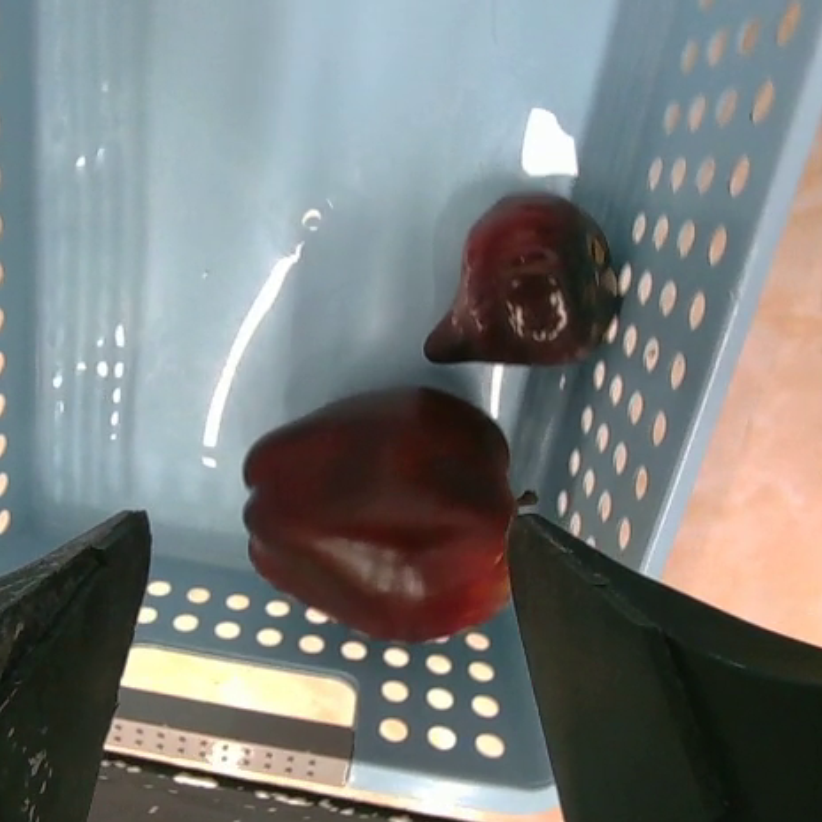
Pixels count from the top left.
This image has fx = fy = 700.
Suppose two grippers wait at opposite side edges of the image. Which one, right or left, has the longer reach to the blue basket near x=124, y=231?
right
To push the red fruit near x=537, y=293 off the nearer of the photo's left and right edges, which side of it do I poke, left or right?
left
